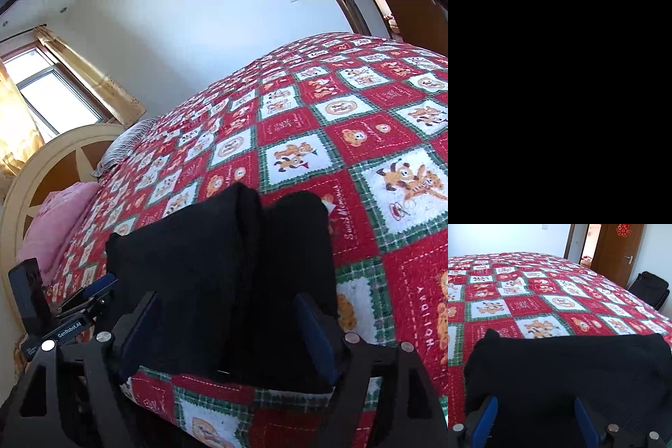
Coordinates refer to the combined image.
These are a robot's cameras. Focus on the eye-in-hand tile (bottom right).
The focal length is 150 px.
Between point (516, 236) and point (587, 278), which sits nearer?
point (587, 278)

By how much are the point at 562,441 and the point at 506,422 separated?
4.5cm

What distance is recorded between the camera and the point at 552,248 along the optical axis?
7.239ft

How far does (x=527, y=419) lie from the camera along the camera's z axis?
9.6 cm

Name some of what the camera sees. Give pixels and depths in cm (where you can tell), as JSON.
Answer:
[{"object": "black pants", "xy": [576, 369], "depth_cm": 13.8}, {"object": "black bag", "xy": [651, 289], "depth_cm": 185.7}, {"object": "brown door", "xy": [619, 241]}]

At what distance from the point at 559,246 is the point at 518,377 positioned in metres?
2.635

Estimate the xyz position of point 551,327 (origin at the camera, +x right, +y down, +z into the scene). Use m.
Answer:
(-0.013, -0.013, 0.243)

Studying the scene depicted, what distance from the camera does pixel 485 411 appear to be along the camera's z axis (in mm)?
76

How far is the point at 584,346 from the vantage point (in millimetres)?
163

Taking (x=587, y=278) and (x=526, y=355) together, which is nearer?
(x=526, y=355)

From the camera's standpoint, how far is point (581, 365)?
5.63 inches

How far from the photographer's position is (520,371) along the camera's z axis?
12.0 cm

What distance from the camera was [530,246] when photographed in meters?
2.033

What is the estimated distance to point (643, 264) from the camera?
2026 millimetres

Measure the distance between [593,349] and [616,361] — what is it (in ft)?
0.102

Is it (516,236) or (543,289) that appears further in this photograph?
(516,236)

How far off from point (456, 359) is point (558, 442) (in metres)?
0.141

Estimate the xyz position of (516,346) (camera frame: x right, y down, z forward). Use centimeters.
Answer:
(-4.0, 1.0, 13.6)
